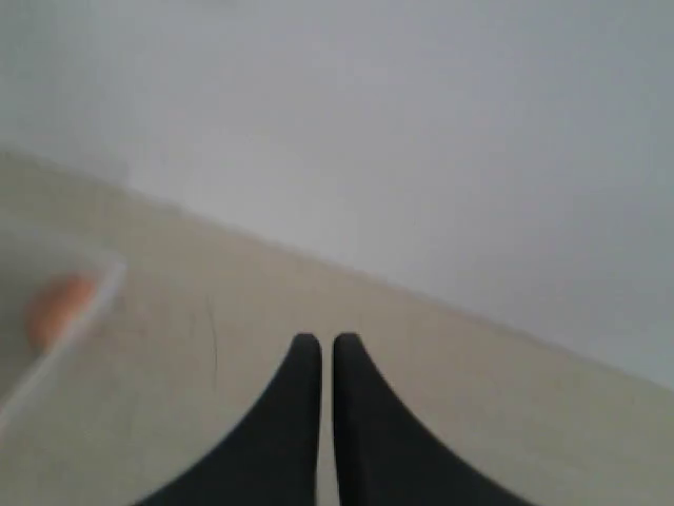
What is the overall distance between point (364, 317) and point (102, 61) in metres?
0.305

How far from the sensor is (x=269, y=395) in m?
0.088

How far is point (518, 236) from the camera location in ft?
1.433

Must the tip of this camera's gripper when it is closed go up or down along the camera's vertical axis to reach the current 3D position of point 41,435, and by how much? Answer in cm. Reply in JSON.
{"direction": "down", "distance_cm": 10.1}

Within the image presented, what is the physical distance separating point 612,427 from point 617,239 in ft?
0.596

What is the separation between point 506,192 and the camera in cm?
40.9

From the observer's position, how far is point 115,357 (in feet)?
1.287

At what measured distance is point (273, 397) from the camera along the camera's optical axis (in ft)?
0.287

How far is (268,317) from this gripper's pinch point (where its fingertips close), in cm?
34.1

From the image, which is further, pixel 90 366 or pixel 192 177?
pixel 192 177

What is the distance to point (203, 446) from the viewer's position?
0.366 m

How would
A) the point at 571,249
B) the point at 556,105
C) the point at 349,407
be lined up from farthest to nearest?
the point at 571,249, the point at 556,105, the point at 349,407

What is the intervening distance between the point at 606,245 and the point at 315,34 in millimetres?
282

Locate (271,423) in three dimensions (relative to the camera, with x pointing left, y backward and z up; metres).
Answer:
(0.010, -0.080, -0.029)

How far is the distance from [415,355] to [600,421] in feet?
0.587

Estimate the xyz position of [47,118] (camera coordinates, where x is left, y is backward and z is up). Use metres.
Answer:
(0.250, -0.455, 0.098)

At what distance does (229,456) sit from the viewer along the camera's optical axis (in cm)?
7.1

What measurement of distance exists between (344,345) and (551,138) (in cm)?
31.2

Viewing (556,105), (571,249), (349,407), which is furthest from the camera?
(571,249)

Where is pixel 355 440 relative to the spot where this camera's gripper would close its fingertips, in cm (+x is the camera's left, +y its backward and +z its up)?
(-0.4, 4.2, 0.1)

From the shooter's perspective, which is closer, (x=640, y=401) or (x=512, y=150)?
(x=512, y=150)

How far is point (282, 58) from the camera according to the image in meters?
0.367

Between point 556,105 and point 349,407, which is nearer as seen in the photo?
point 349,407

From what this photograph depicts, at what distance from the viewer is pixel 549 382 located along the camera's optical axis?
489 mm

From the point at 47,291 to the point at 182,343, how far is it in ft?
0.343

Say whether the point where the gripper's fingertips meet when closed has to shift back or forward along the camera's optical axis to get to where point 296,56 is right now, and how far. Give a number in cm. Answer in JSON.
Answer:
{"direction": "forward", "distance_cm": 24.3}

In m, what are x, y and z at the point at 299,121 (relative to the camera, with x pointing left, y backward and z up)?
(0.028, -0.400, 0.085)
